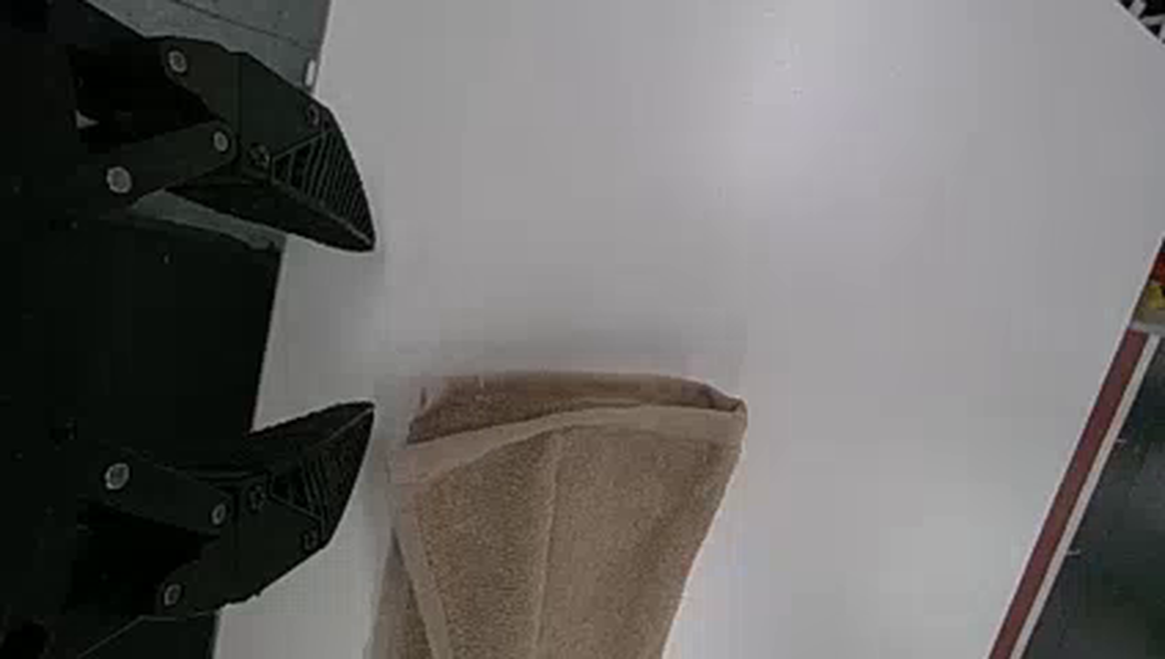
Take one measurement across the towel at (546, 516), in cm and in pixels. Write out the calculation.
Actual span ≈ 14.1 cm
Edge pixels: (397, 516), (713, 516)
Apparent span = 713 − 397 = 316 px
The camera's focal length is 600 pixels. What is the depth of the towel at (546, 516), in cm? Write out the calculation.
Depth = focal length × actual span / apparent span = 600 × 14.1 / 316 = 26.8 cm
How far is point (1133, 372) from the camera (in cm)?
233.6
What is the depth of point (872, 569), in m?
0.403
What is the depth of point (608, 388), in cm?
25.3
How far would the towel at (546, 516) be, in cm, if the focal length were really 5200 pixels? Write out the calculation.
Depth = focal length × actual span / apparent span = 5200 × 14.1 / 316 = 232.0 cm
